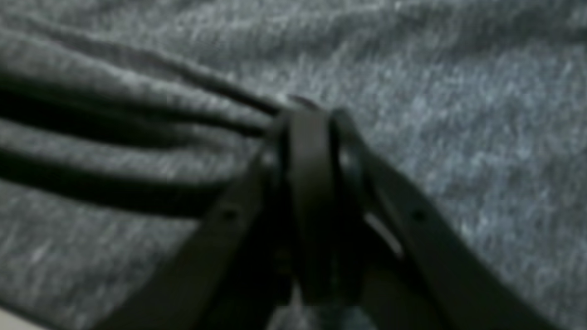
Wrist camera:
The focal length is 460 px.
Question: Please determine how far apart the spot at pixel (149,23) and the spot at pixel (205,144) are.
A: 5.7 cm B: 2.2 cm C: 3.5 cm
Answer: A

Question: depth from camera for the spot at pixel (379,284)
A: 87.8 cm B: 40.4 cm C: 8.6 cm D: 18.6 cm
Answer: C

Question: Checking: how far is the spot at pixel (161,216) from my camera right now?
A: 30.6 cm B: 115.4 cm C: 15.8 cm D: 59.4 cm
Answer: C

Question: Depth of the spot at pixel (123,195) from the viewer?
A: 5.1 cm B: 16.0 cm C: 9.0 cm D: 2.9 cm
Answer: B

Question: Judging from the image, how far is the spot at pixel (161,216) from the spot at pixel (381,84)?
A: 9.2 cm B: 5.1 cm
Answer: A

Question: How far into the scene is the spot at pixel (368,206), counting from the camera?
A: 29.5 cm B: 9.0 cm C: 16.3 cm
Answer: B

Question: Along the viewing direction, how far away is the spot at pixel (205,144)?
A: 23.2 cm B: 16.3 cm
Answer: B

